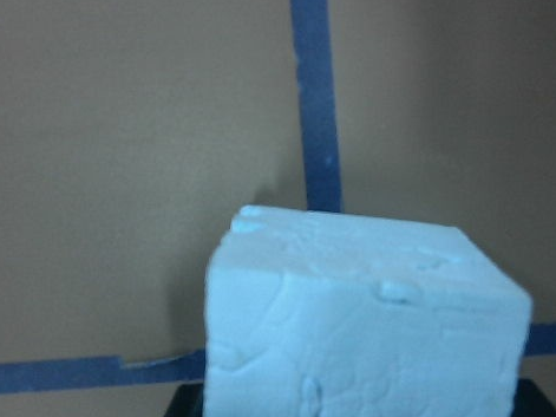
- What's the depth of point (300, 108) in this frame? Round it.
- Approx. 15 centimetres
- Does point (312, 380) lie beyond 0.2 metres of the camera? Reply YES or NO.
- NO
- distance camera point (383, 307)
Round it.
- Approx. 10 centimetres
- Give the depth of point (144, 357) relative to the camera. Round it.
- Approx. 17 centimetres
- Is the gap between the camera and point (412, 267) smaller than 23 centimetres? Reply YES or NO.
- YES
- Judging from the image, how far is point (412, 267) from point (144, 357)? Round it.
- Approx. 9 centimetres
